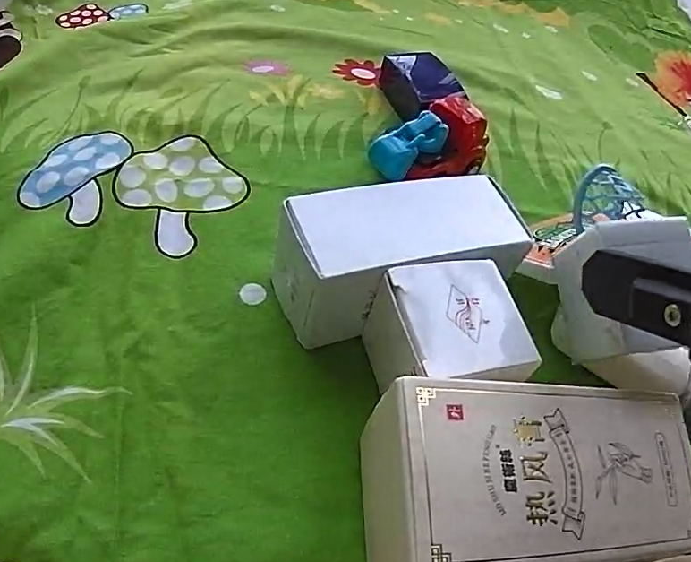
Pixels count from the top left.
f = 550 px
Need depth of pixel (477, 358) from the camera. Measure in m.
Close to 0.157 meters.
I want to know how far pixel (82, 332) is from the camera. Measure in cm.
It's about 17.9 centimeters away.
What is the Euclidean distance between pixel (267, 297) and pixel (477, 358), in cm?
About 8.6 centimeters, straight-line.
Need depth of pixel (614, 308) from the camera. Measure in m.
Close to 0.137 meters.
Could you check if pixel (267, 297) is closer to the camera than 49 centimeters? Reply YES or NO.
YES.
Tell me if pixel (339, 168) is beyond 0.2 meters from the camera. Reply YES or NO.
YES.
